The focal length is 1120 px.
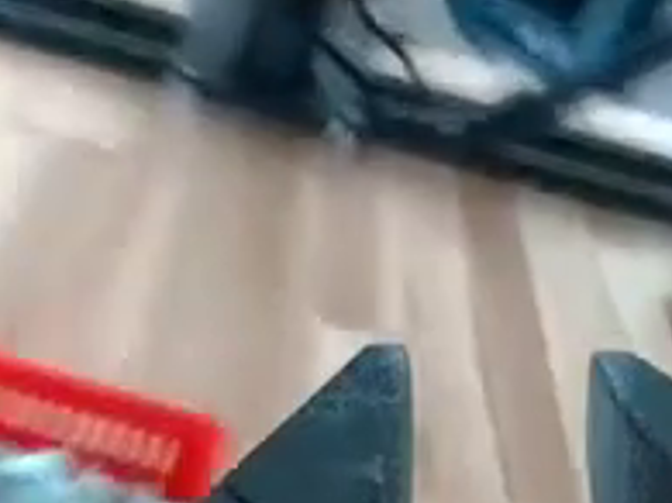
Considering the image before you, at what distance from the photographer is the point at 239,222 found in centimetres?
62.4

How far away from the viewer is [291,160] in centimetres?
69.2

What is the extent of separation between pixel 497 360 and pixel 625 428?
0.505m

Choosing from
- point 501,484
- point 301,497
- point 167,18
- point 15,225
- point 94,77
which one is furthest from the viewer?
point 167,18

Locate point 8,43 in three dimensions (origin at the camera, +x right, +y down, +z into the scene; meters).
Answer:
(-0.202, -0.130, 0.706)

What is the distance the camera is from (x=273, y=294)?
0.582 metres

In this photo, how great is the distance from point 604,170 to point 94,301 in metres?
0.405

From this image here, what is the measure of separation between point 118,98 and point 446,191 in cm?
21.3

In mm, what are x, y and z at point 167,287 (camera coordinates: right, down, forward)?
(-82, 17, 560)

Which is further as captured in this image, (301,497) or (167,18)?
(167,18)

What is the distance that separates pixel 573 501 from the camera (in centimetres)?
51.9

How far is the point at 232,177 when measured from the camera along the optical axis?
0.659 m

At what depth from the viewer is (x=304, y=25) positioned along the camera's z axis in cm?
71.5

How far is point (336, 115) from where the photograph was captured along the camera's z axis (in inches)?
29.05

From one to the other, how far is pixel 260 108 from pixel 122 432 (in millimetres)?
352

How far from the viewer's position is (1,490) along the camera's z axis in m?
0.366

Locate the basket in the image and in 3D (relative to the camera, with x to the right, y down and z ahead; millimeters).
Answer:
[46,428], at (-107, 66, 426)
